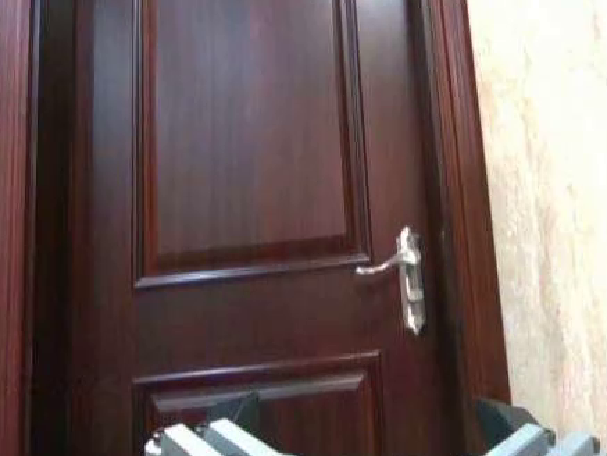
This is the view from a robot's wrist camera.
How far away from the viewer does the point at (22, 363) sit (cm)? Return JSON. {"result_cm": 71.5}
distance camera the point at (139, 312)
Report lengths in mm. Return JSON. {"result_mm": 838}
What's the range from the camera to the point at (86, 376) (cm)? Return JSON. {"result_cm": 82.0}
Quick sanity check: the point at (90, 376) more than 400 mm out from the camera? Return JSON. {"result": true}
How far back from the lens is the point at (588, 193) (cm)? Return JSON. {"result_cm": 71.6}
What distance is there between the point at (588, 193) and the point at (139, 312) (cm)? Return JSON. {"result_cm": 79.7}
